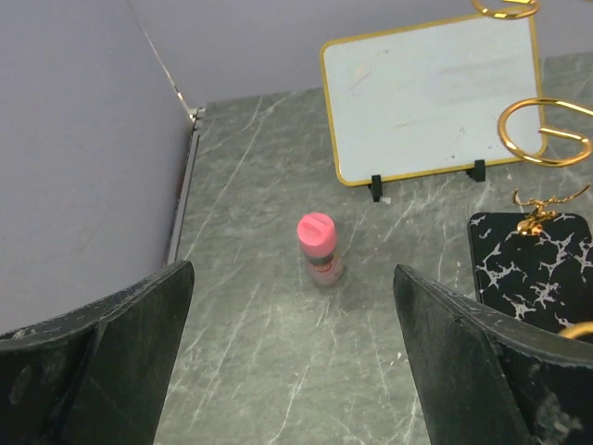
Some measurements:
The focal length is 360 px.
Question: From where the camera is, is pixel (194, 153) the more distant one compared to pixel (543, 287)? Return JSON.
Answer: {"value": true}

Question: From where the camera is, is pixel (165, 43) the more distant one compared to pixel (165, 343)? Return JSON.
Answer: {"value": true}

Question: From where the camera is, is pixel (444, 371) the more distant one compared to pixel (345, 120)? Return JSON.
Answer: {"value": false}

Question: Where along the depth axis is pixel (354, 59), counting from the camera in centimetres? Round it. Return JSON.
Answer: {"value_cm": 52}

